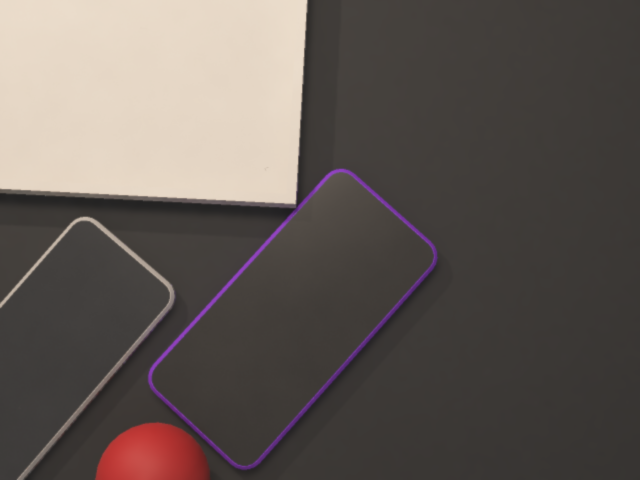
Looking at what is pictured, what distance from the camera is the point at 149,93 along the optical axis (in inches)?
20.65

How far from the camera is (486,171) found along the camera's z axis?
522 mm

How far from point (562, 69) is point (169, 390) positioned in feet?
0.913

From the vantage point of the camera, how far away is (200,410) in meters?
0.499

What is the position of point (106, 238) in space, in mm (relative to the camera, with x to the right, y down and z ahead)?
(-115, -1, 510)

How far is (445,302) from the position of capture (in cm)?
51.4

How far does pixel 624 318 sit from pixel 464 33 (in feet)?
0.590

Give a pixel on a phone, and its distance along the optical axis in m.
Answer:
(292, 318), 0.505 m

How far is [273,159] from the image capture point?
520 millimetres

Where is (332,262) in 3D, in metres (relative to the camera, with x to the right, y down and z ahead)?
(0.007, 0.012, 0.508)

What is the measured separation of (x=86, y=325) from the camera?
505mm

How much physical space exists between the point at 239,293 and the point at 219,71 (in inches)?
4.89

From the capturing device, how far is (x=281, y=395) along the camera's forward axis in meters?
0.500

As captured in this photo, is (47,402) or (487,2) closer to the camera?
(47,402)

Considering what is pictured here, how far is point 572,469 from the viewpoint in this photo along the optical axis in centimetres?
50.3

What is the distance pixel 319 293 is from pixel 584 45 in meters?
0.203
